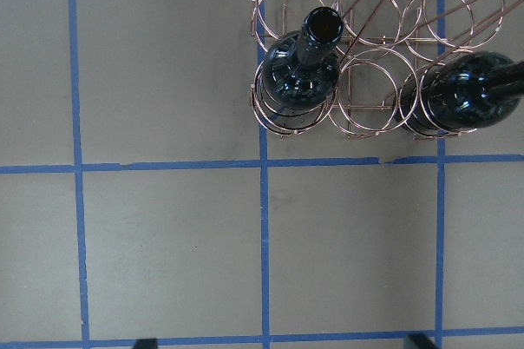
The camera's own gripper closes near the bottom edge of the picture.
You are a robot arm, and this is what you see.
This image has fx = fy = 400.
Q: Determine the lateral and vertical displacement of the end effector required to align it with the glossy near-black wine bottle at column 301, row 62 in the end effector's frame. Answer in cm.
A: right by 3.1 and up by 15.3
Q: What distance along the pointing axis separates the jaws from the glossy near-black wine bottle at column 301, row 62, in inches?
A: 7.3
